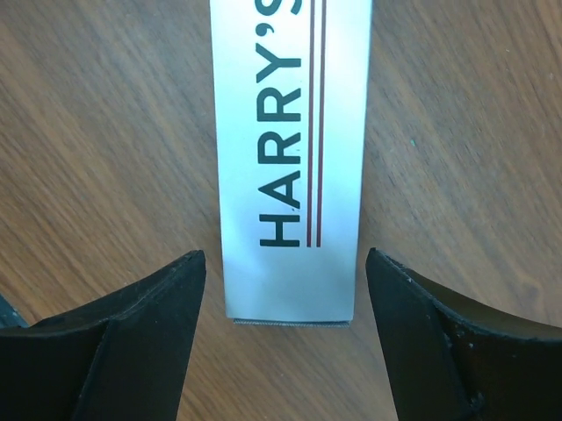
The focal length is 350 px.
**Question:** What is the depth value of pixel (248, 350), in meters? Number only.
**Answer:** 0.196

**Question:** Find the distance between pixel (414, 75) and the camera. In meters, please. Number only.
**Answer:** 0.153

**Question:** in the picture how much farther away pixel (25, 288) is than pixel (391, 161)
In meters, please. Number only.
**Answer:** 0.029

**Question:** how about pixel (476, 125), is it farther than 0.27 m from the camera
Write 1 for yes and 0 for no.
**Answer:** 0

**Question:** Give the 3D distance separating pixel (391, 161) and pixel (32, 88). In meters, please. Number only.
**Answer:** 0.174

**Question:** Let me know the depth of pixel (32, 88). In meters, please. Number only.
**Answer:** 0.162

